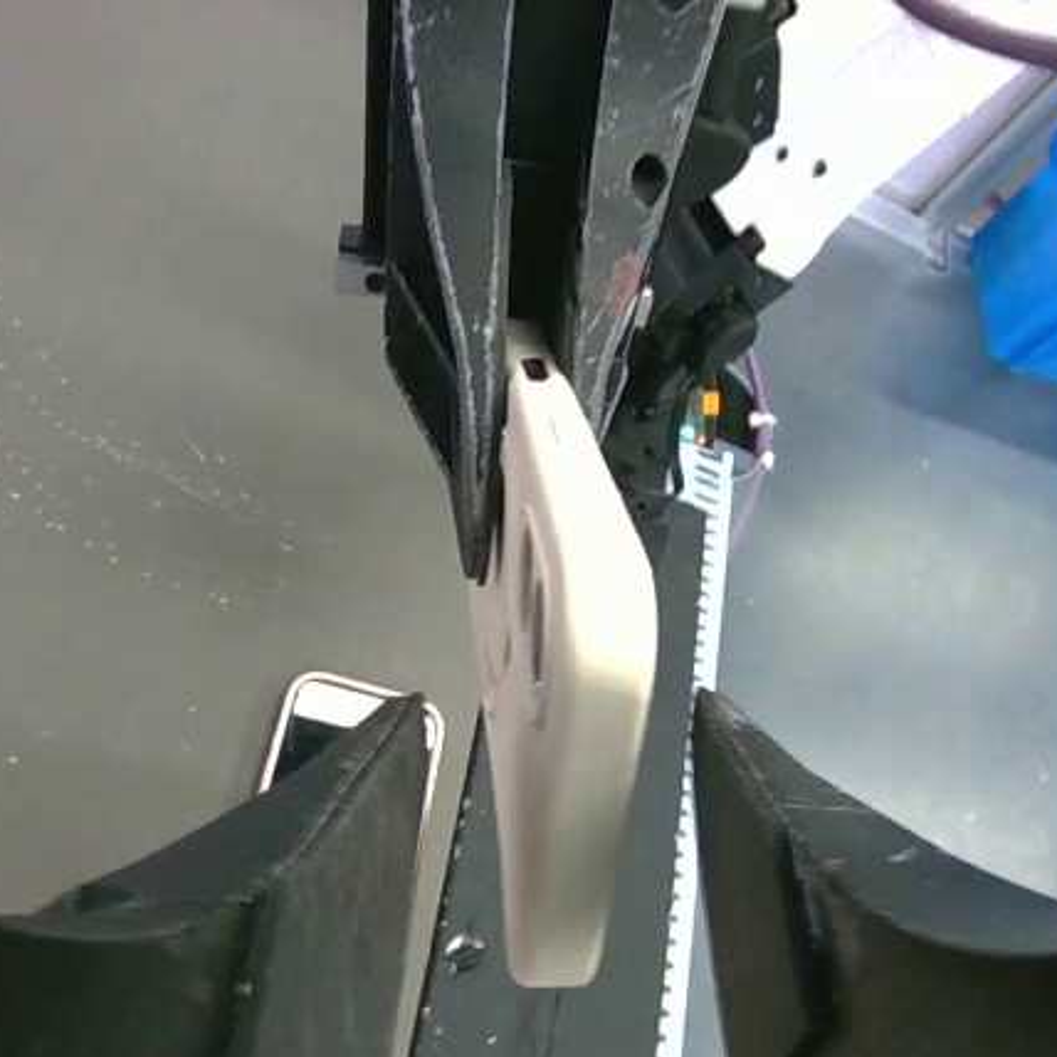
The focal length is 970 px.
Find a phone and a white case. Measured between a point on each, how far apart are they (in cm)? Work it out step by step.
Phone: at (324, 705), depth ≈ 44.7 cm
White case: at (566, 603), depth ≈ 11.7 cm
Offset across the image ≈ 11.7 cm
Depth offset = 44.7 − 11.7 = 33.0 cm
Straight-line distance = √(offset across the image² + depth offset²) = √(11.7² + 33.0²) = 35.0 cm
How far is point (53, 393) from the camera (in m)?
0.459
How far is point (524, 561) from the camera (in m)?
0.154
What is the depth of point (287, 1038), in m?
0.077
